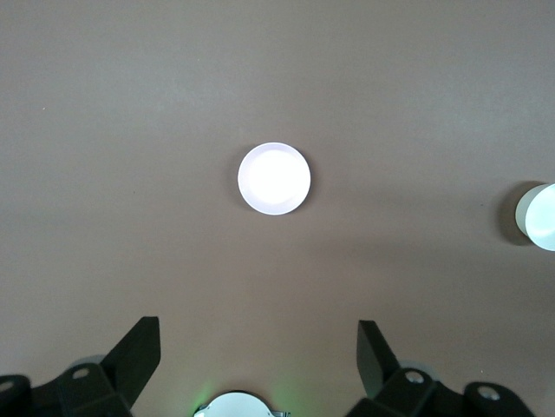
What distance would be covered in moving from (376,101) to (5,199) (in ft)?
2.268

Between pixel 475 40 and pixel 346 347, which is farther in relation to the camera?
pixel 346 347

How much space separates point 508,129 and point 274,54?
1.369 feet

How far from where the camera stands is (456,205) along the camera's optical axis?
59.6 centimetres

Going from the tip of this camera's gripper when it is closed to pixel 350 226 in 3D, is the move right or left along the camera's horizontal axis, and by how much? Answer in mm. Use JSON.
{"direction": "right", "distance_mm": 138}

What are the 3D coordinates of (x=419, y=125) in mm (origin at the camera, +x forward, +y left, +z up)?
(572, -238, 148)

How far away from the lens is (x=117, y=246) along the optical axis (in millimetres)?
627

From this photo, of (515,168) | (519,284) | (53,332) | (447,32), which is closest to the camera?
(447,32)

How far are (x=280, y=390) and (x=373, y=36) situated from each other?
67.7 cm

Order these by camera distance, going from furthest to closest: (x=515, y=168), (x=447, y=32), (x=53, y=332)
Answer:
(x=53, y=332) > (x=515, y=168) > (x=447, y=32)

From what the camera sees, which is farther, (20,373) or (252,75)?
(20,373)

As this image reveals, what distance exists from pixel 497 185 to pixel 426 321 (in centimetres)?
28.1

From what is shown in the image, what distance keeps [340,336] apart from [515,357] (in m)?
0.342

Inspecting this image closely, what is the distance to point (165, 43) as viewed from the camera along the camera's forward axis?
55.6cm

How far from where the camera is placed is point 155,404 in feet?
2.267

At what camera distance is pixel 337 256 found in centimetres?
61.9

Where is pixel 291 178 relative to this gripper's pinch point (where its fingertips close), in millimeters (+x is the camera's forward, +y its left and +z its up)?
(421, -30, 121)

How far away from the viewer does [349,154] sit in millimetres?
585

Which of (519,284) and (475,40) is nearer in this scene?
(475,40)

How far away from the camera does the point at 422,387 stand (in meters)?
0.101

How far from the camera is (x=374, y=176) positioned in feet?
1.938

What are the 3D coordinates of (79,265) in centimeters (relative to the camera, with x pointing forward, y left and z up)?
(63.6, 38.3, -10.1)

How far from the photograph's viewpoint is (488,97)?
0.560 m

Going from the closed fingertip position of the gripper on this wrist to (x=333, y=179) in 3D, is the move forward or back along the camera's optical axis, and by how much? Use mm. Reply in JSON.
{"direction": "forward", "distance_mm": 430}

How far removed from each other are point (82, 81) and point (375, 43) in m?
0.497

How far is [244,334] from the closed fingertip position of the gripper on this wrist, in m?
0.523

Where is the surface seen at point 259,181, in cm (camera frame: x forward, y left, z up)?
(59.0, 3.6, 5.4)
